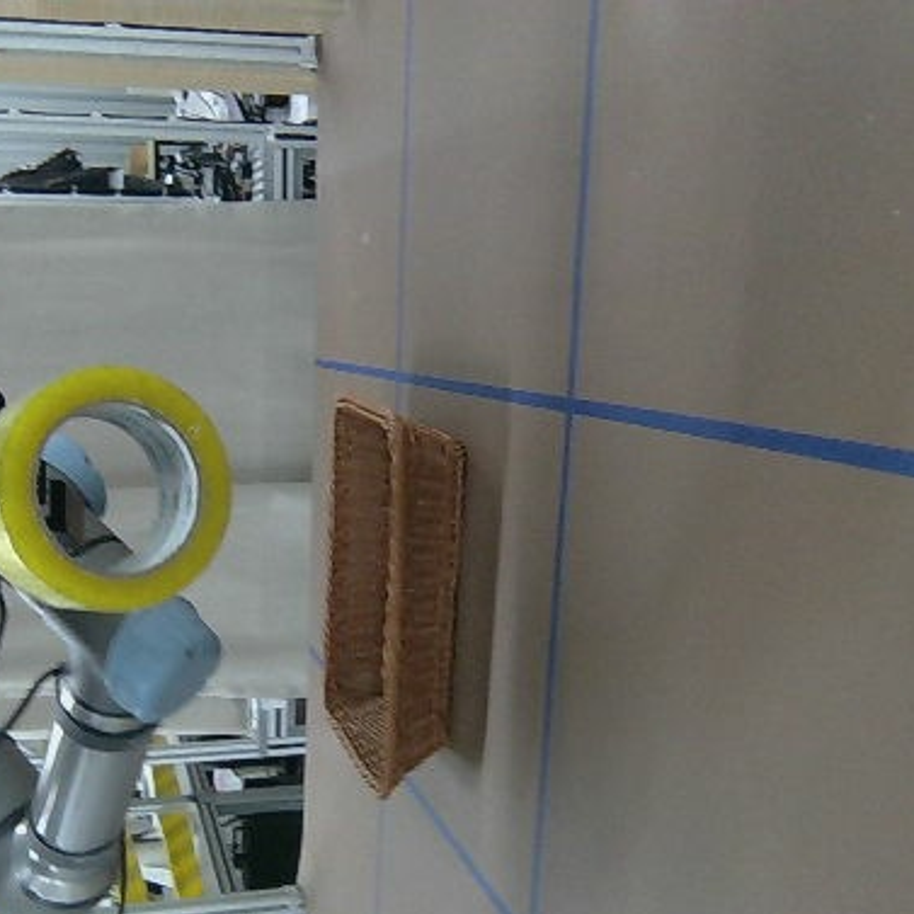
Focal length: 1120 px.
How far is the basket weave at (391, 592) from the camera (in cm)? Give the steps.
Physical span ≈ 32.3 cm
Edges: (381, 796), (401, 418)
Span in pixels = √((401 − 381)² + (796 − 418)²) = 379 px
Depth = focal length × physical span ÷ span in pixels = 1120 × 32.3 ÷ 379 = 95.5 cm
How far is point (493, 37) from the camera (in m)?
0.83
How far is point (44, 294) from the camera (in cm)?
192.0
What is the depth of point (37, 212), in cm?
190.1
